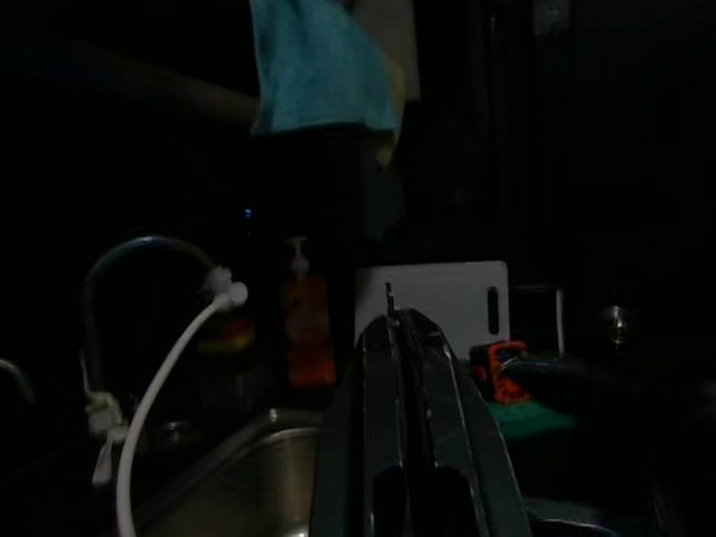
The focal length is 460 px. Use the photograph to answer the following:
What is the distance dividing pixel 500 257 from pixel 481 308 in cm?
11.1

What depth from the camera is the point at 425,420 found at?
72 millimetres

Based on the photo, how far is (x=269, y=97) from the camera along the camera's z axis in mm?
381

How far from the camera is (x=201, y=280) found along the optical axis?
62.5 centimetres

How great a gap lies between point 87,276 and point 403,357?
520 millimetres

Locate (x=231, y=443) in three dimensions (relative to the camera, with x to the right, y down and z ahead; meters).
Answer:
(-0.189, 0.266, 0.658)

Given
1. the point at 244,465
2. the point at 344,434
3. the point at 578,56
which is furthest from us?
the point at 578,56

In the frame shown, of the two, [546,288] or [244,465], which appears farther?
[546,288]

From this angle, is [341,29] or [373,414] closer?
[373,414]

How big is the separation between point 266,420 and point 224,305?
0.26 metres

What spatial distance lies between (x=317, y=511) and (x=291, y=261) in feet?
2.47

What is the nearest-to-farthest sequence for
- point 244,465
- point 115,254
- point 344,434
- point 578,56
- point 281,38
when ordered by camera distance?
point 344,434 < point 281,38 < point 115,254 < point 244,465 < point 578,56

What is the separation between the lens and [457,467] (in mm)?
65

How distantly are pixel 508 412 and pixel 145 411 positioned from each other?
1.470 feet

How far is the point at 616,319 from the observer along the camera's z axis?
2.745 ft

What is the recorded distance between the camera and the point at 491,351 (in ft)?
2.16

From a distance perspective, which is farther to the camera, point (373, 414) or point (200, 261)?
point (200, 261)

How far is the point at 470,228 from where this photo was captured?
0.90m

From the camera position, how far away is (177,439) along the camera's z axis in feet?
2.06

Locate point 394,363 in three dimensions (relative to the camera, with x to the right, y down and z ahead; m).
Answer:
(0.006, 0.019, 0.084)

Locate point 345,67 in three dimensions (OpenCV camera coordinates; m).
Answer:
(-0.015, -0.197, 0.453)

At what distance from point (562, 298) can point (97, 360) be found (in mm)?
778

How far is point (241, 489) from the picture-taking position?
0.63 metres
